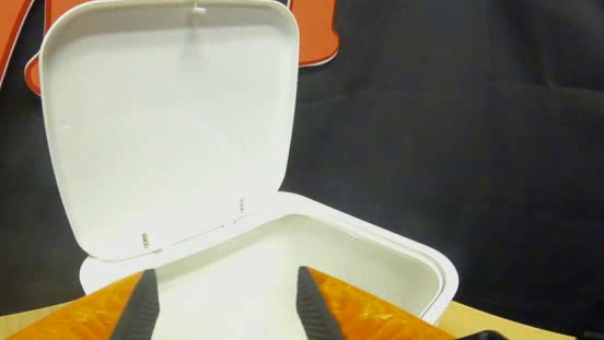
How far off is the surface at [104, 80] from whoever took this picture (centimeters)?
16.7 cm.
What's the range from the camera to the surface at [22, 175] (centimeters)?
26.6 cm.
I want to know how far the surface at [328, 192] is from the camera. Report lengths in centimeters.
59.1 cm.
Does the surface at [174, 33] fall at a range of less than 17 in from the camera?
Yes.
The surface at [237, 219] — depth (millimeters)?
279 mm.
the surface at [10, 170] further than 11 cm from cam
Yes.
